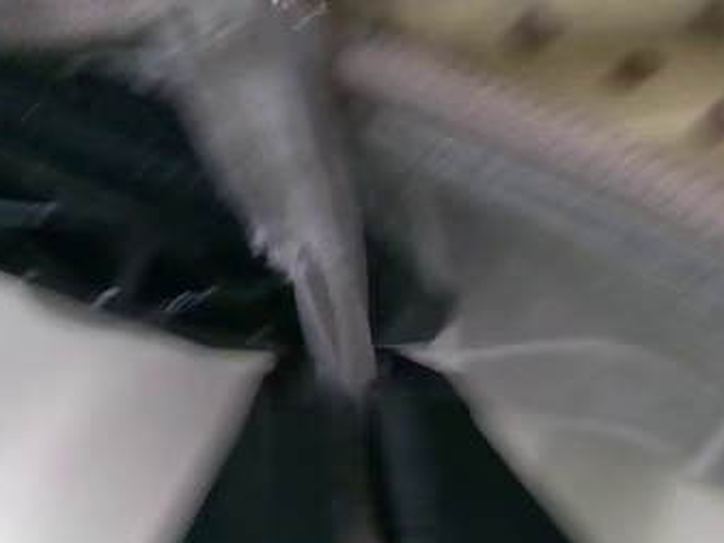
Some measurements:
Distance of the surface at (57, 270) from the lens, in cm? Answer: Roughly 9.1 cm from the viewpoint.
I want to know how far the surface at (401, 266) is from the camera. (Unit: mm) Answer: 90 mm from the camera.
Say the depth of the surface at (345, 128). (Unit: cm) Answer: It's about 7.6 cm away.
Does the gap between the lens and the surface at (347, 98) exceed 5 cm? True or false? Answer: true
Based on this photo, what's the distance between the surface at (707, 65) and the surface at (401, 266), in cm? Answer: Looks like 3.3 cm.
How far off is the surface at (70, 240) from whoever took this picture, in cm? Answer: Somewhere near 8.9 cm.
